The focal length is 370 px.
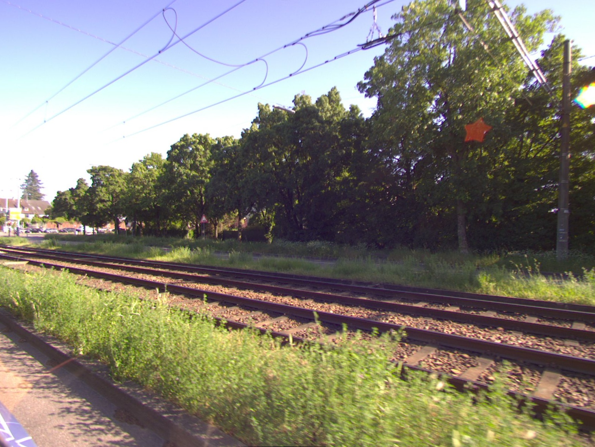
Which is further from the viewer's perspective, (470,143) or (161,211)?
(161,211)

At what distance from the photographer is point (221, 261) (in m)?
15.7

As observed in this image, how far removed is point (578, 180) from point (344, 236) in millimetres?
15458

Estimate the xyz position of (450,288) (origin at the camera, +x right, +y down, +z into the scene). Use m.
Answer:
(3.65, 1.51, 8.99)

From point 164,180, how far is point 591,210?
3798 centimetres

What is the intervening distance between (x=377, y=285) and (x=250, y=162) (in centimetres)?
2044

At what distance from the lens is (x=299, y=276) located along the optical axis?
11.9m

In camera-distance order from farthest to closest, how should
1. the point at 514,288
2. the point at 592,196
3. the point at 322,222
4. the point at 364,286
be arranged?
the point at 322,222
the point at 592,196
the point at 364,286
the point at 514,288

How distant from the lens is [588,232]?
19.9 metres

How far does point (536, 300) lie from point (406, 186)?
728 inches

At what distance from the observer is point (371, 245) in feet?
90.8

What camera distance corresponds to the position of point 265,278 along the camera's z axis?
12.6 metres

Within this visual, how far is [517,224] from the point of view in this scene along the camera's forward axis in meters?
21.2

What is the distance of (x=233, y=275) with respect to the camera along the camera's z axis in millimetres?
13763

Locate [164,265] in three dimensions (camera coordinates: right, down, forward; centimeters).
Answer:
(-613, 188, 1687)

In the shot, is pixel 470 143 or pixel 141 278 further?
pixel 470 143

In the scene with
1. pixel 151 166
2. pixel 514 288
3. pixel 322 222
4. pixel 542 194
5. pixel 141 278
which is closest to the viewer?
pixel 514 288

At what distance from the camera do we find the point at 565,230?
739 inches

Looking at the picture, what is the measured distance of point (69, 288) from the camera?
10.3m

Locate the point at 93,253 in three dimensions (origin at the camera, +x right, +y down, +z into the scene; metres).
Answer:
(-13.08, 1.84, 23.43)

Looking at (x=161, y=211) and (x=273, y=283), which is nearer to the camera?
(x=273, y=283)

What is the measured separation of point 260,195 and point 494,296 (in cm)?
2062

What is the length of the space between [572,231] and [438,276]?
15168 mm
